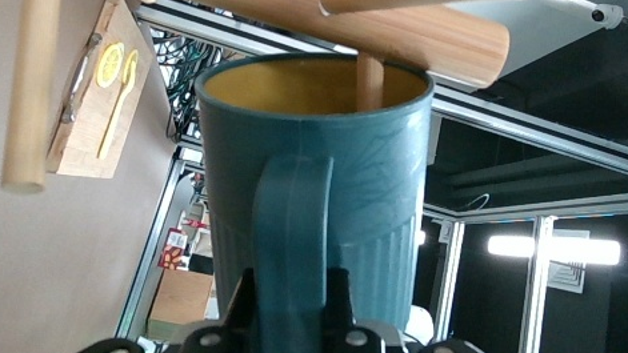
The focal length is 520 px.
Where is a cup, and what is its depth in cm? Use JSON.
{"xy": [315, 179], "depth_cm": 12.8}
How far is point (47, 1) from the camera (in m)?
0.15
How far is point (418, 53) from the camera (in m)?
0.17
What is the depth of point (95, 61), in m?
0.65
